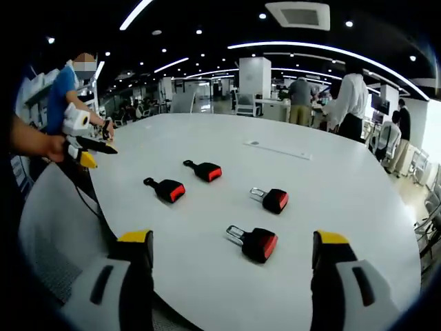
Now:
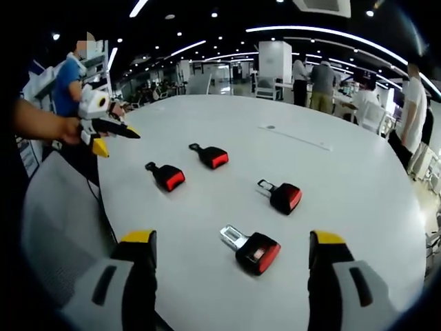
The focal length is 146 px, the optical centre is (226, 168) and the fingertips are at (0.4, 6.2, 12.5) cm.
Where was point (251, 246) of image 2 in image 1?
[253, 239]
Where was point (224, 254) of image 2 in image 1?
[230, 250]
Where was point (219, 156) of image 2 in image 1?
[214, 171]
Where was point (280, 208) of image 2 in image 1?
[271, 209]
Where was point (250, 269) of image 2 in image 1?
[254, 258]
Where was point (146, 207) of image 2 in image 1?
[151, 218]
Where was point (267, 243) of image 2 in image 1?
[266, 235]
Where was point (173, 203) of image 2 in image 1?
[176, 212]
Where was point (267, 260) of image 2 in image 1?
[268, 249]
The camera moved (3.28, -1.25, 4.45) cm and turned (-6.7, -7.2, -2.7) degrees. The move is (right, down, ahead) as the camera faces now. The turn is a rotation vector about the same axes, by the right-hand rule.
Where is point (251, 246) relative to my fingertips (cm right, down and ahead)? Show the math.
Match in image 1: (253, 239)
Lens distortion: large, but it mostly cancels out here
With the camera's turn undone = (253, 239) rotated by (6.7, 7.2, 2.7) degrees = (268, 222)
Shift in y = 222 - 246 = -24 px
Pixels from centre = 222 - 168 = 54 px
Depth = (focal length * move down - pixels from centre * move ahead) / shift = (146 * (-1.25) - 54 * 4.45) / (-24) = (-182.5 - 240.3) / (-24) = -422.8 / (-24) = 17.6 cm
Right of the camera ~ 3.5 cm
Down from the camera ~ 10.5 cm
Offset = (right, down, depth) - fingertips = (3.5, 10.5, 17.6) - (0.4, 6.2, 12.5) = (3.1, 4.3, 5.1) cm
Is that point where the fingertips would close? no
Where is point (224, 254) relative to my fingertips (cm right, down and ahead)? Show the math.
Match in image 1: (230, 250)
Lens distortion: large, but it mostly cancels out here
With the camera's turn undone = (230, 250) rotated by (6.7, 7.2, 2.7) degrees = (244, 230)
Shift in y = 230 - 254 = -24 px
Pixels from centre = 230 - 168 = 62 px
Depth = (focal length * move down - pixels from centre * move ahead) / shift = (146 * (-1.25) - 62 * 4.45) / (-24) = (-182.5 - 275.9) / (-24) = -458.4 / (-24) = 19.1 cm
Right of the camera ~ -0.3 cm
Down from the camera ~ 12.8 cm
Offset = (right, down, depth) - fingertips = (-0.3, 12.8, 19.1) - (0.4, 6.2, 12.5) = (-0.7, 6.6, 6.6) cm
Is that point where the fingertips would close? no
